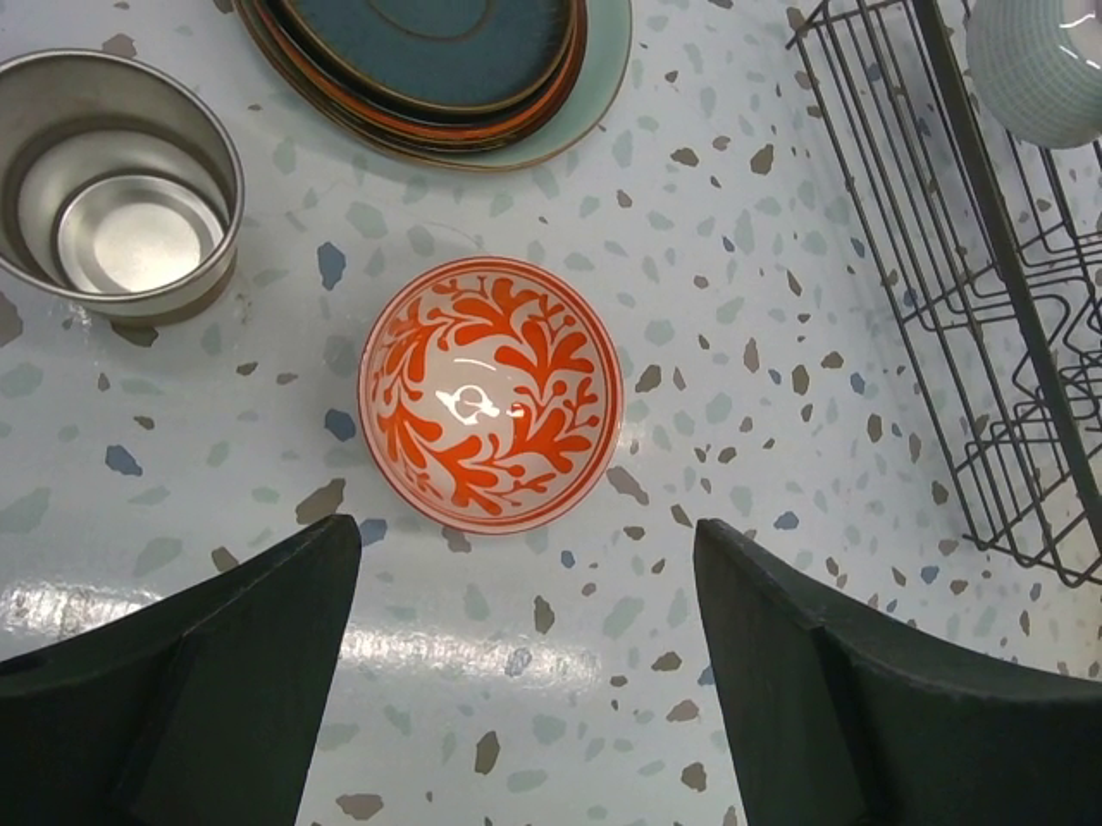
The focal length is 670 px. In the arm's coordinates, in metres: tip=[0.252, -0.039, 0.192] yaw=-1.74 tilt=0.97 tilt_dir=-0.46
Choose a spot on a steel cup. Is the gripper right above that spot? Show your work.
Steel cup: at (114, 183)
Where the gripper would land: (413, 501)
Offset right in the picture ≈ -0.114 m
Offset up in the picture ≈ 0.129 m
Picture right, in the arm's axes = (cos(yaw), sin(yaw)) = (cos(-1.74), sin(-1.74)) = (-0.168, -0.986)
Picture up, in the arm's axes = (-sin(yaw), cos(yaw)) = (0.986, -0.168)
Move = offset right × picture right + offset up × picture up = -0.114 × (-0.168, -0.986) + 0.129 × (0.986, -0.168) = (0.146, 0.091) m
New position = tip + move = (0.252, -0.039) + (0.146, 0.091) = (0.398, 0.052) m
Length of the move = √(0.146² + 0.091²) = 0.172 m
Lined up (within 0.02 m)? 0.172 ≥ 0.02, so no
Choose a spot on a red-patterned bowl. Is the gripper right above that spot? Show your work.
Red-patterned bowl: at (491, 393)
Where the gripper would land: (413, 501)
Offset right in the picture ≈ 0.045 m
Offset up in the picture ≈ 0.049 m
Picture right, in the arm's axes = (cos(yaw), sin(yaw)) = (cos(-1.74), sin(-1.74)) = (-0.168, -0.986)
Picture up, in the arm's axes = (-sin(yaw), cos(yaw)) = (0.986, -0.168)
Move = offset right × picture right + offset up × picture up = 0.045 × (-0.168, -0.986) + 0.049 × (0.986, -0.168) = (0.041, -0.053) m
New position = tip + move = (0.252, -0.039) + (0.041, -0.053) = (0.293, -0.092) m
Length of the move = √(0.041² + (-0.053)²) = 0.067 m
Lined up (within 0.02 m)? 0.067 ≥ 0.02, so no
